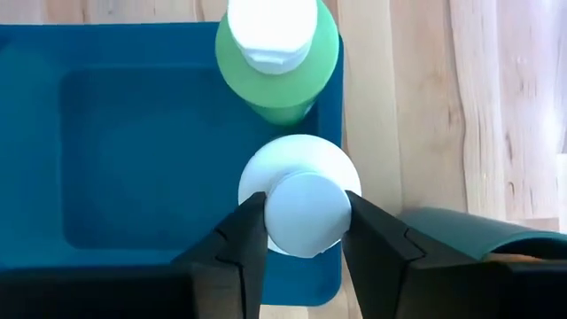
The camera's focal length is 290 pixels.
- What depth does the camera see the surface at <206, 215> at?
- 25.5 cm
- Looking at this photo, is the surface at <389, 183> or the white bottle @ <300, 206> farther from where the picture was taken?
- the surface at <389, 183>
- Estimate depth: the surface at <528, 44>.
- 23.6 cm
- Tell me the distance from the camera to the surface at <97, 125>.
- 25.6 cm
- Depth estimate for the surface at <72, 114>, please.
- 25.6 cm
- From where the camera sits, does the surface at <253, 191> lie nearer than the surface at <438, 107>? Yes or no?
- yes
